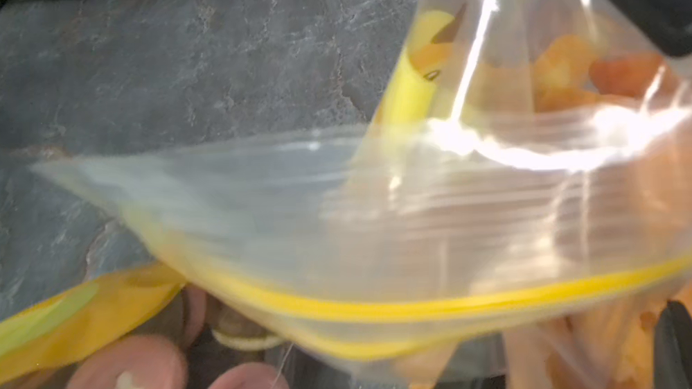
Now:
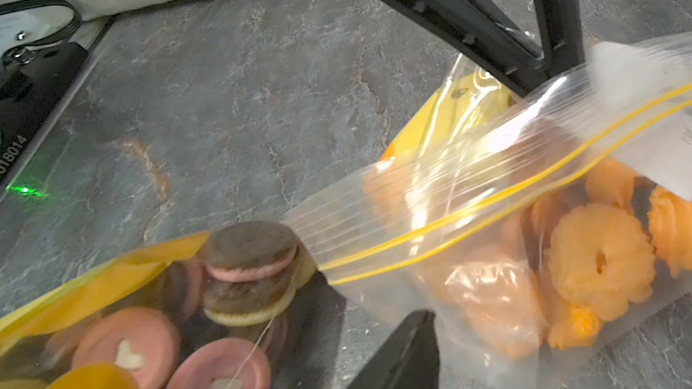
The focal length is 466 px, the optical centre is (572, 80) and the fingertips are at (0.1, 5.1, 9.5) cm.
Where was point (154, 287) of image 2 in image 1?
[166, 311]
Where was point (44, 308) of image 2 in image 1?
[42, 337]
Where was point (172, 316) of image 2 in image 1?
[178, 343]
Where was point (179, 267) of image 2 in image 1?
[188, 290]
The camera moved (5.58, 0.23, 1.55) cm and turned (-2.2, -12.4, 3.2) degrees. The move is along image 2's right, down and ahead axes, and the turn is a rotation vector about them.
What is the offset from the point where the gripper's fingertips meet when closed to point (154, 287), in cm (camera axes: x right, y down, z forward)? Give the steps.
In image 1: (166, 311)
Lens distortion: small
With the camera's turn undone = (166, 311) rotated by (2.2, 12.4, -3.2) degrees = (332, 276)
Disparity in x = 332 - 154 = 178 px
Pixels from centre = 332 - 572 = -240 px
Depth = (focal length * move right - pixels from centre * move ahead) / disparity = (466 * 5.58 - (-240) * 1.55) / 178 = (2600.28 - (-372)) / 178 = 2972.28 / 178 = 16.7 cm
Right of the camera ~ -15.0 cm
Down from the camera ~ 6.9 cm
Offset = (right, down, depth) - fingertips = (-15.0, 6.9, 16.7) - (0.1, 5.1, 9.5) = (-15.1, 1.8, 7.2) cm
Is that point where the fingertips would close? no
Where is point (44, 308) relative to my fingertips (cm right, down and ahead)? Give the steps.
In image 1: (42, 337)
Lens distortion: small
With the camera's turn undone = (42, 337) rotated by (2.2, 12.4, -3.2) degrees = (247, 292)
Disparity in x = 247 - 44 = 203 px
Pixels from centre = 247 - 572 = -325 px
Depth = (focal length * move right - pixels from centre * move ahead) / disparity = (466 * 5.58 - (-325) * 1.55) / 203 = (2600.28 - (-503.75)) / 203 = 3104.03 / 203 = 15.3 cm
Right of the camera ~ -17.4 cm
Down from the camera ~ 7.0 cm
Offset = (right, down, depth) - fingertips = (-17.4, 7.0, 15.3) - (0.1, 5.1, 9.5) = (-17.5, 1.9, 5.8) cm
Is that point where the fingertips would close? no
